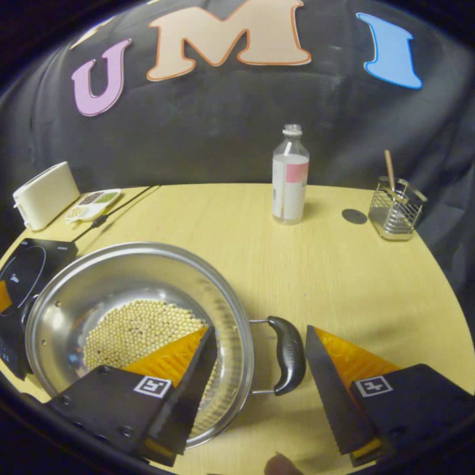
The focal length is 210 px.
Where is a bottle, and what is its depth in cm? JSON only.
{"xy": [289, 175], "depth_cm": 32.2}
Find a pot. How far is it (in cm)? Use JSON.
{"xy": [131, 271], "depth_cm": 23.4}
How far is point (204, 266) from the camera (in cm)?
20.3
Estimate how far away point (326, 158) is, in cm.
45.2
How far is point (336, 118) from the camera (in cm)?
37.1
